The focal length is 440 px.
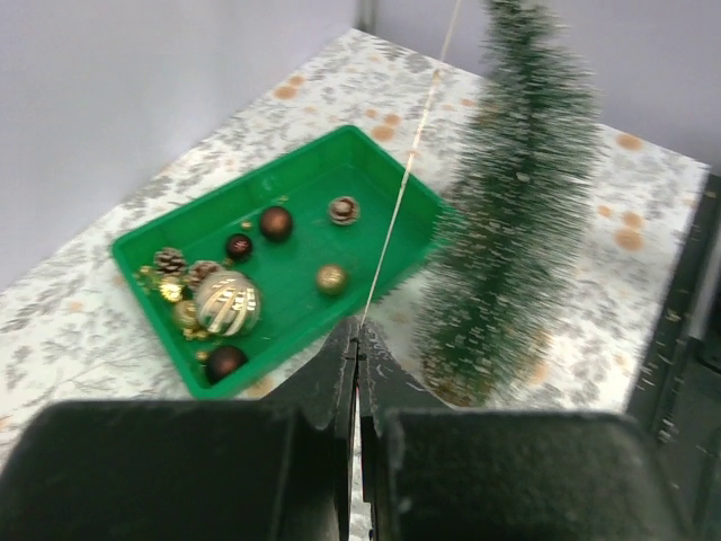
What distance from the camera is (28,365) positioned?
1.643 ft

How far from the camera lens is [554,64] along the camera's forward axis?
0.880 ft

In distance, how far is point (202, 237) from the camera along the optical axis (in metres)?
0.594

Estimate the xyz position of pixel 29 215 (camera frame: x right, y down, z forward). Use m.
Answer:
(-0.410, -0.072, 0.535)

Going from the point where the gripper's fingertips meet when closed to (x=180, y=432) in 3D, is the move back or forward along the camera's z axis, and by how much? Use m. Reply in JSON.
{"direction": "back", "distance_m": 0.117}

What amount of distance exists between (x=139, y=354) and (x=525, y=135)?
47.0cm

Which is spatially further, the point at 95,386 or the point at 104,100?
the point at 104,100

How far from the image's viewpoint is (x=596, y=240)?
614 mm

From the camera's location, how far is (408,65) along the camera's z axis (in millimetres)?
836

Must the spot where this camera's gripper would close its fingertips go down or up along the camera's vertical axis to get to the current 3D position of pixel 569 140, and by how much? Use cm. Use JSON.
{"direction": "up", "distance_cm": 10.5}

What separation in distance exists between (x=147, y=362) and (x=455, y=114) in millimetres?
614

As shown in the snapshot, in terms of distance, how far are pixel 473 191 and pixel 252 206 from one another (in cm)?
39.6

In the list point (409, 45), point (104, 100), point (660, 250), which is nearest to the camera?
point (104, 100)

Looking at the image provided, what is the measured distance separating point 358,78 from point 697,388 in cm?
70.4

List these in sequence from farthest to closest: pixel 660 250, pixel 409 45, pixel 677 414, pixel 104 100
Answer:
pixel 409 45 > pixel 660 250 > pixel 104 100 > pixel 677 414

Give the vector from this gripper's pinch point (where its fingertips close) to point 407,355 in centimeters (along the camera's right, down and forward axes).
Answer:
(5.5, 7.6, 36.7)

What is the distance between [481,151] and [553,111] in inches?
1.94

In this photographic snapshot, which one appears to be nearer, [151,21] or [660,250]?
[151,21]

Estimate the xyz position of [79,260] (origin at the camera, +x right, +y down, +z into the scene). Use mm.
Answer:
(-377, -18, 581)

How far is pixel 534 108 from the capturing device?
0.271 metres

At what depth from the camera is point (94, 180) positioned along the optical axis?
0.586 meters

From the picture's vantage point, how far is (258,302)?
493mm

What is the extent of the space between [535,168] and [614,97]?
0.619 metres

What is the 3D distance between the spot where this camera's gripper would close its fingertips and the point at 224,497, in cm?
11.8

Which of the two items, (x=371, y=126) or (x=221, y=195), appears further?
(x=371, y=126)

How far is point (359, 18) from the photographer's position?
906mm

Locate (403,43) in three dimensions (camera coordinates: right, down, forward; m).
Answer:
(0.087, -0.480, 0.907)
